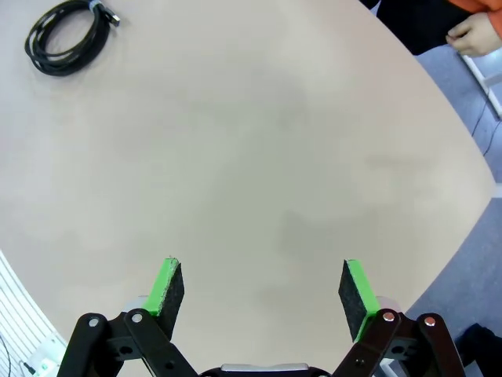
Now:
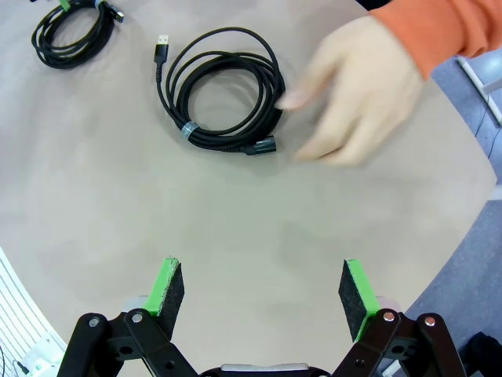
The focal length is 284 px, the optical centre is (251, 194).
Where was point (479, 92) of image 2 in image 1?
[480, 84]
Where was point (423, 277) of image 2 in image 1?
[419, 283]
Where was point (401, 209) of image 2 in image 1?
[400, 218]
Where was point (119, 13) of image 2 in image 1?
[115, 17]
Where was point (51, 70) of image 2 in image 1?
[47, 77]
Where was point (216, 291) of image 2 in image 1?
[219, 299]
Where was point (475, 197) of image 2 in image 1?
[474, 204]
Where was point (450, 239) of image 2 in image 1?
[447, 246]
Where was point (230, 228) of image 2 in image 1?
[233, 239]
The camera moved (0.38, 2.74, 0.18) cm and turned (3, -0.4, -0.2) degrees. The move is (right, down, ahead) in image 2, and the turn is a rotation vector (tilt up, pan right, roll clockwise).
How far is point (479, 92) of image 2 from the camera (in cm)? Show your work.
Same point in image 1: (480, 84)
Lens distortion: too large to triangulate
Depth by eye ≈ 124.6 cm
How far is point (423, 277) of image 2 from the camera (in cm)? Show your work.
Same point in image 1: (419, 283)
Lens distortion: too large to triangulate
Depth by eye ≈ 29.6 cm
